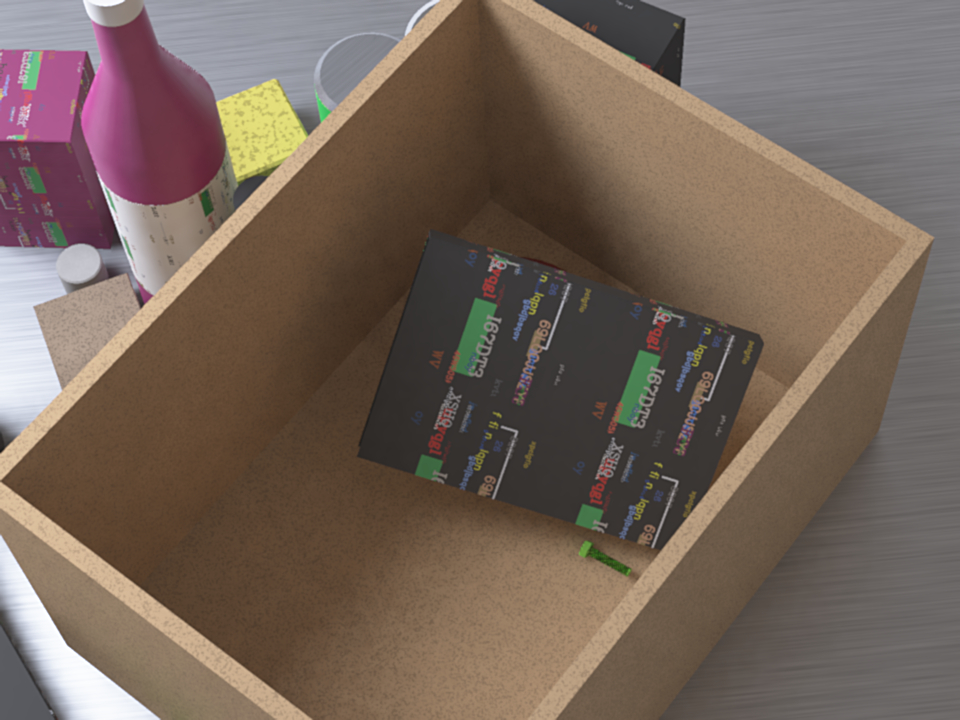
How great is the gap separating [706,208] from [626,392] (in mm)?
113

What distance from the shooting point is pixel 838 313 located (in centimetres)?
116.3

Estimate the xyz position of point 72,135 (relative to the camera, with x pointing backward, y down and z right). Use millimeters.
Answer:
(-1236, -134, -243)

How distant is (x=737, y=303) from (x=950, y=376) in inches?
5.84

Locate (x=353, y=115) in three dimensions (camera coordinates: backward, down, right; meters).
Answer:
(-1.117, -0.131, -0.068)

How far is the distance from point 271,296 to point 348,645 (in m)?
0.21

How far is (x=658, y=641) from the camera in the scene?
3.443ft

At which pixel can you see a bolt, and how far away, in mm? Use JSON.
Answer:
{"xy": [603, 558], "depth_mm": 1214}

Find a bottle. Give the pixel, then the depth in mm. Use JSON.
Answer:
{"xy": [154, 145], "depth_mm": 1135}

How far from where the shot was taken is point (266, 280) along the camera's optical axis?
3.739 ft

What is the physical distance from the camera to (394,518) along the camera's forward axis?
1238 mm

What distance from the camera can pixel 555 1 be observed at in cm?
120.5

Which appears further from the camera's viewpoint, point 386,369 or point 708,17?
point 708,17

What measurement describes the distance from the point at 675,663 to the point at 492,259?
0.796 feet

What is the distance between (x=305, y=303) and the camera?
119.8 centimetres

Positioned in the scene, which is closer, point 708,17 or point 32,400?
point 32,400

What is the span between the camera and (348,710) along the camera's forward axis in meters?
1.18

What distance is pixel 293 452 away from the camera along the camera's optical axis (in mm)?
1262

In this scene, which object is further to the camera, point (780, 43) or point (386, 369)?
point (780, 43)
